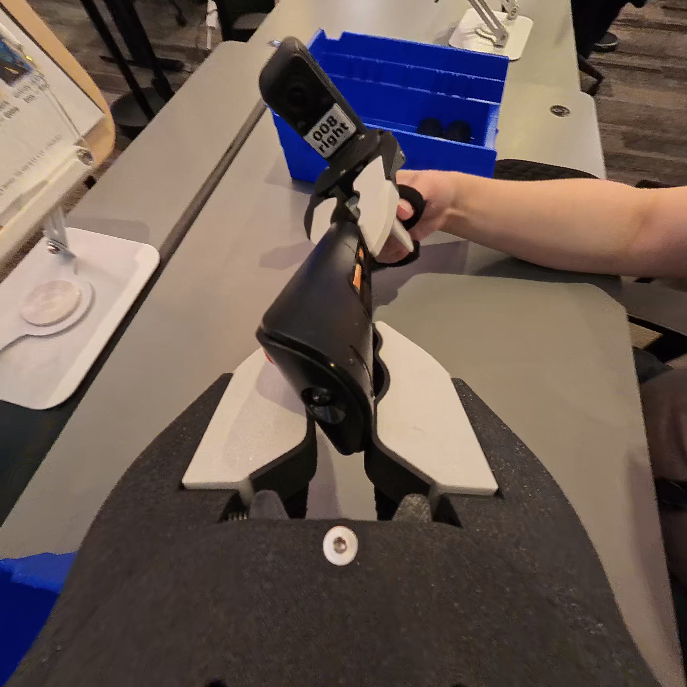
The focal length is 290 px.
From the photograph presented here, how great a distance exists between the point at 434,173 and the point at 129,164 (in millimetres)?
478

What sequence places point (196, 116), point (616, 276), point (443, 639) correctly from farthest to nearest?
point (196, 116)
point (616, 276)
point (443, 639)

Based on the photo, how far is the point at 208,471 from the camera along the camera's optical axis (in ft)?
0.211

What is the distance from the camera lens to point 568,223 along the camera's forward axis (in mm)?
316

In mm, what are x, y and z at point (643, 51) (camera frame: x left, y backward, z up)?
(-2083, -2001, 2029)

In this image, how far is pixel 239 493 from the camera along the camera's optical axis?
62 mm

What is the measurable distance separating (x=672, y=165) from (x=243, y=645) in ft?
8.132

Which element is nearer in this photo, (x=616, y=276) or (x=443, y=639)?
(x=443, y=639)

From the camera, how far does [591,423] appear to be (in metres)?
0.300

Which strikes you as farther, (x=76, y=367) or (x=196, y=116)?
(x=196, y=116)

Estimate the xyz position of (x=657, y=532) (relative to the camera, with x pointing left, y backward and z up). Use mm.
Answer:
(-284, -261, -171)

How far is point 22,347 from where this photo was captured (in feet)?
1.064

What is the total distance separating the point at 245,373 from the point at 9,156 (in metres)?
0.300

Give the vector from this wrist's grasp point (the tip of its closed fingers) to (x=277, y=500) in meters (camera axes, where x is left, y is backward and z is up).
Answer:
(0.013, 0.085, -0.040)

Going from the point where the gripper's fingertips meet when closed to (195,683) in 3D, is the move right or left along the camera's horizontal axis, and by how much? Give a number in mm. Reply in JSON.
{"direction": "left", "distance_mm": 18}

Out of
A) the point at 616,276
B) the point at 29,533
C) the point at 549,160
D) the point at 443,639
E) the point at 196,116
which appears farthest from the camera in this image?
the point at 196,116

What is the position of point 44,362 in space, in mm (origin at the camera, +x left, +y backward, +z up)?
(330, -318, -21)

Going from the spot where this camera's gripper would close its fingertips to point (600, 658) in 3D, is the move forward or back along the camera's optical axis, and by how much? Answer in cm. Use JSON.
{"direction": "back", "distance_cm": 10.5}

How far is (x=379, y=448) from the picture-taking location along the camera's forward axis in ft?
0.234

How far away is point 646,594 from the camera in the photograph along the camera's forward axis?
242 mm

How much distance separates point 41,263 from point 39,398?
0.186 metres

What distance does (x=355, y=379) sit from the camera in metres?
0.067

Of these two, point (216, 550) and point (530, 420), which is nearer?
point (216, 550)

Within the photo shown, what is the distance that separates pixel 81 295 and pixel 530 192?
531 mm

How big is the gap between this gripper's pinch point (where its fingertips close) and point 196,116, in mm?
599

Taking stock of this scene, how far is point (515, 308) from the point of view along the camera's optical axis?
35.6cm

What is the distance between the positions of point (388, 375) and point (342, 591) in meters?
0.060
